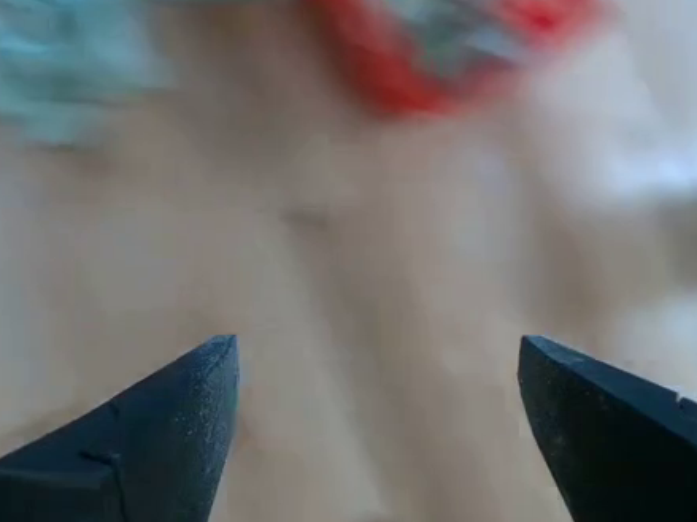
Query: Which object has the greater depth, pixel x=294, y=478 or pixel x=551, y=107?
Result: pixel x=551, y=107
Query: Which is at a greater distance from the camera, pixel x=685, y=43 or pixel x=258, y=248?
Result: pixel x=685, y=43
Query: At what distance from the camera does pixel x=69, y=392 appear? In cm, please. Number only.
Result: 20.2
Query: Which one is deeper in the image, pixel x=626, y=506 or pixel x=639, y=229?
Result: pixel x=639, y=229
Query: How long would a straight line from pixel x=685, y=43 to pixel x=626, y=506 be? In cm, please. Number only.
Result: 38.5
